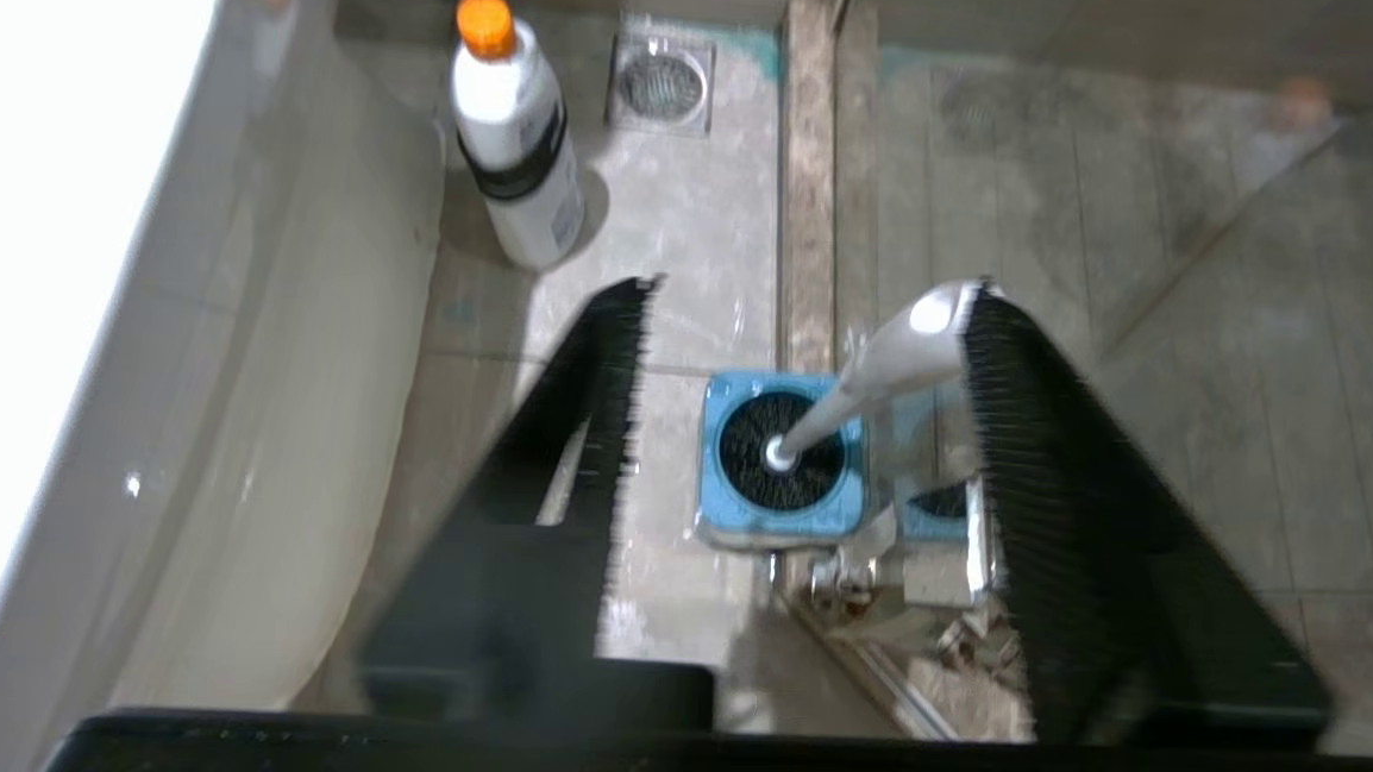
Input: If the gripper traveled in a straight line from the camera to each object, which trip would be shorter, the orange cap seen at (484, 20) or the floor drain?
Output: the orange cap
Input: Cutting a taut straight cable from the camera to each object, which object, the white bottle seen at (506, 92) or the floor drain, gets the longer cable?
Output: the floor drain
